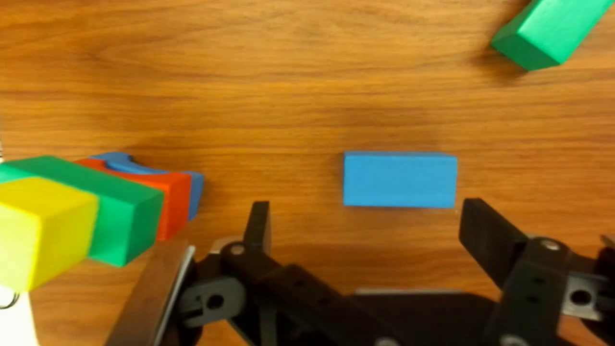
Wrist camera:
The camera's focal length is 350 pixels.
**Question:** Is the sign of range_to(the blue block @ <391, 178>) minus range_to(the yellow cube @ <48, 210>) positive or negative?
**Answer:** positive

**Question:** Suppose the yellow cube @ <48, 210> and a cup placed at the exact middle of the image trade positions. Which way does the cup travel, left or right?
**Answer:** left

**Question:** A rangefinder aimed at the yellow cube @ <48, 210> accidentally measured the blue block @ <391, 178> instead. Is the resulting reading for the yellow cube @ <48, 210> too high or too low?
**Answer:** too high

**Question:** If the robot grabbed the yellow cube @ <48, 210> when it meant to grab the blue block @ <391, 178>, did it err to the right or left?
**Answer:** left

